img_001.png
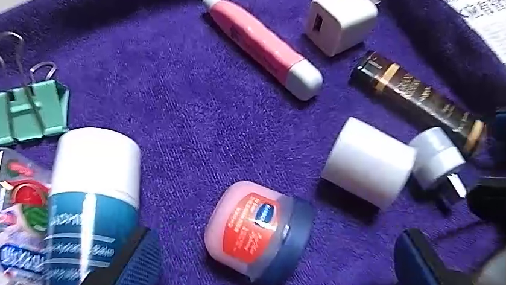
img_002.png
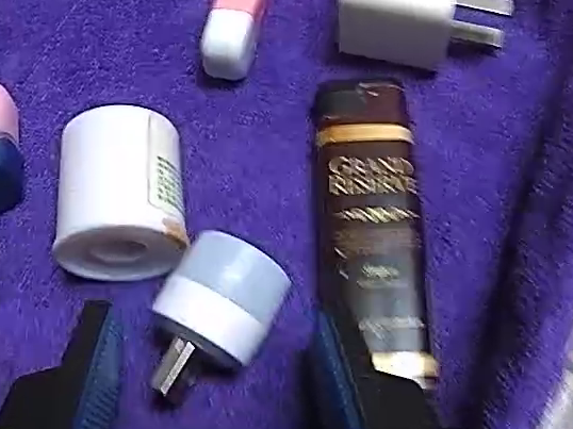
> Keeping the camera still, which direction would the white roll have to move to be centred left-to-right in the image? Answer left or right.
Right.
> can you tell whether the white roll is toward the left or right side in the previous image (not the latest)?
Right.
